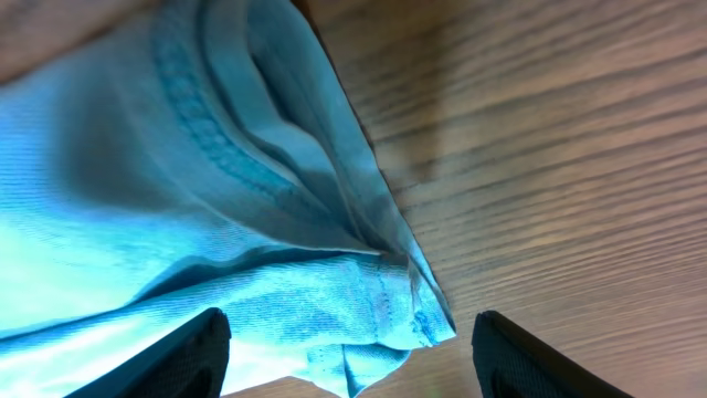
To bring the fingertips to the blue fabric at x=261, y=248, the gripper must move 2.8 centimetres to the left, 1.0 centimetres up and 2.3 centimetres forward.
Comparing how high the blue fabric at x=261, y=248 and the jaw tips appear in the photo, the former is higher.
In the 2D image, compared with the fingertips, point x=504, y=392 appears lower.
